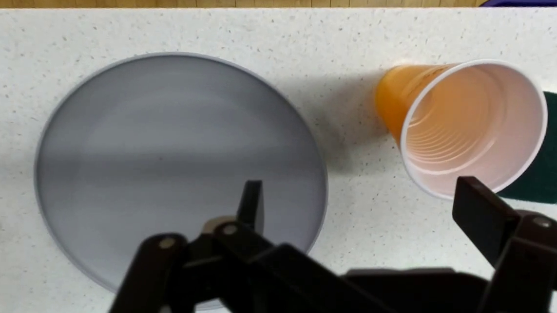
Given pixel [3, 131] and the orange cup at [469, 133], the farther one from the lens is pixel [3, 131].
The z-distance from the camera to the grey plate at [172, 142] is 0.329 m.
Between pixel [419, 210] and pixel [110, 23], the one that lies farther from the camera is pixel [419, 210].
From the viewpoint of this photo, pixel [278, 235] is 0.365 m away.
The z-distance from the camera to pixel [378, 254] is 0.390 m.
